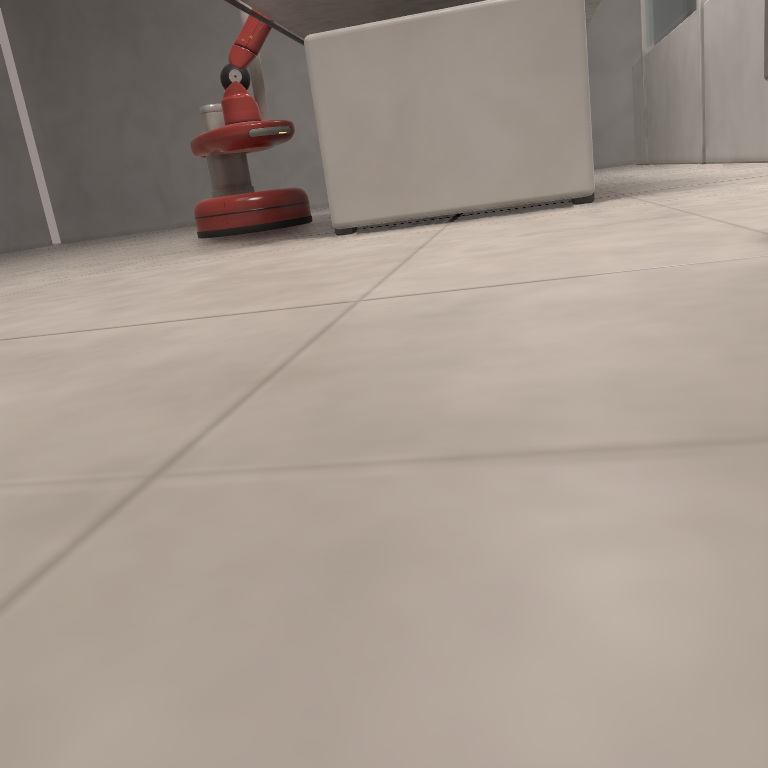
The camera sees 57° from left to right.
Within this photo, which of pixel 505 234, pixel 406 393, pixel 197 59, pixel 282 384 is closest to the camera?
pixel 406 393

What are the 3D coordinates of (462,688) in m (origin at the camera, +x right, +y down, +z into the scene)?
(0.020, 0.078, 0.180)

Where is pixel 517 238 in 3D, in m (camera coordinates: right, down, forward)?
(0.243, -0.265, 1.283)

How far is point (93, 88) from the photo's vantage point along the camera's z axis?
6973mm

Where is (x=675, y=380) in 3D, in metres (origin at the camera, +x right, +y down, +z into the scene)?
(0.162, -0.002, 0.391)

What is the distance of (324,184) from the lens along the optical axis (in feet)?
22.465

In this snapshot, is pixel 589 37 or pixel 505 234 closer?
pixel 505 234

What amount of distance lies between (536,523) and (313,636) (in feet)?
0.306

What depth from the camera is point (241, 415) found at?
442mm

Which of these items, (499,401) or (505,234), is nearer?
(499,401)

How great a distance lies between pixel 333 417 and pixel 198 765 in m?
0.255

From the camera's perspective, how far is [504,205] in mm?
1971

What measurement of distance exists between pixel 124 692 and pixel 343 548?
89 millimetres

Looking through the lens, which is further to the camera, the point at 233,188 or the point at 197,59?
the point at 197,59

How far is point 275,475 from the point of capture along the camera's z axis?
1.108 ft

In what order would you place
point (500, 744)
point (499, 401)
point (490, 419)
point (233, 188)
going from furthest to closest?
point (233, 188), point (499, 401), point (490, 419), point (500, 744)

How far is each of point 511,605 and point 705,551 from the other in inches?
2.64

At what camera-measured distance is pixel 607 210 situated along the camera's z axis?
1622 mm

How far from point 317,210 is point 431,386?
226.29 inches

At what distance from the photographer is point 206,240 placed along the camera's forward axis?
3.131m

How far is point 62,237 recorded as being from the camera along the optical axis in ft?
24.592

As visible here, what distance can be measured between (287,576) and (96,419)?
0.948ft

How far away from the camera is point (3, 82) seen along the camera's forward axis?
7003mm
